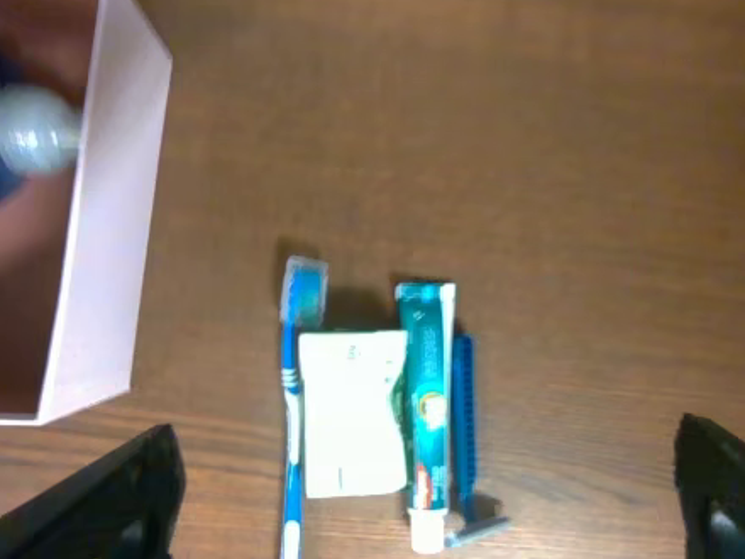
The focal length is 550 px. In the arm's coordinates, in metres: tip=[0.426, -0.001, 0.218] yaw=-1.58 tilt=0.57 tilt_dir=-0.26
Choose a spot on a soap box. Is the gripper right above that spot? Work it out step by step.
Soap box: at (19, 270)
Spot straight below the gripper: (352, 364)
Offset right in the picture: about -0.179 m
Offset up in the picture: about 0.048 m
Picture right, in the arm's axes = (cos(yaw), sin(yaw)) = (cos(-1.58), sin(-1.58)) = (-0.009, -1.000)
Picture up, in the arm's axes = (-sin(yaw), cos(yaw)) = (1.000, -0.009)
Move = offset right * picture right + offset up * picture up = -0.179 * (-0.009, -1.000) + 0.048 * (1.000, -0.009) = (0.050, 0.179) m
New position = tip + move = (0.426, -0.001) + (0.050, 0.179) = (0.476, 0.178) m
Distance to move = sqrt(0.050^2 + 0.179^2) = 0.186 m
Lined up (within 0.02 m)? 0.186 >= 0.02, so no
